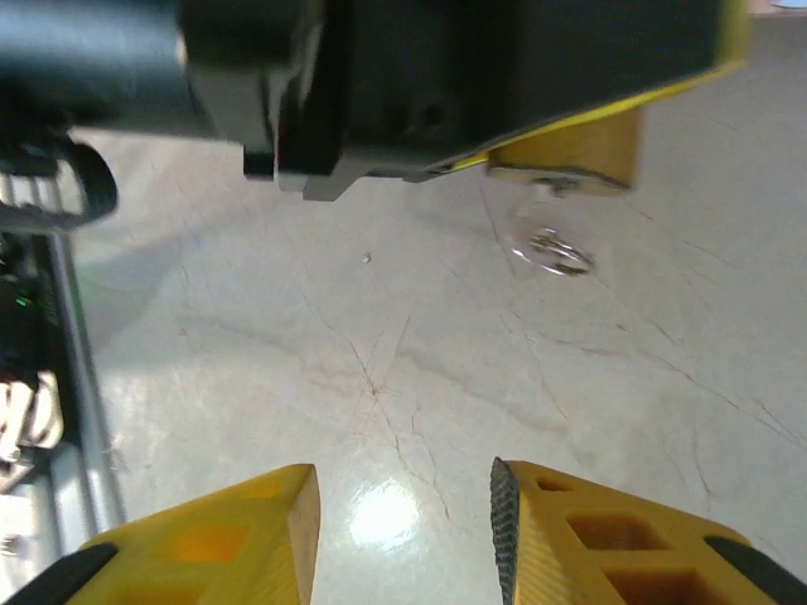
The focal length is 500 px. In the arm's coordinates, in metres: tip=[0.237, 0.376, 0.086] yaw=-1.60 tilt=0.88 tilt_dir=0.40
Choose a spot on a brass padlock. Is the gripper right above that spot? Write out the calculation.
Brass padlock: pixel (568, 150)
Going straight down, the gripper lands at: (509, 480)
Gap right in the picture ≈ 0.036 m
Gap up in the picture ≈ 0.060 m
Picture right, in the arm's axes = (cos(yaw), sin(yaw)) = (cos(-1.60), sin(-1.60)) = (-0.029, -1.000)
Picture up, in the arm's axes = (-sin(yaw), cos(yaw)) = (1.000, -0.029)
Move = gap right · picture right + gap up · picture up = 0.036 · (-0.029, -1.000) + 0.060 · (1.000, -0.029) = (0.059, -0.038) m
Goal = tip + move = (0.237, 0.376) + (0.059, -0.038) = (0.296, 0.338) m
Length of the move = √(0.059² + (-0.038)²) = 0.070 m
Lined up (within 0.02 m)? 0.070 ≥ 0.02, so no
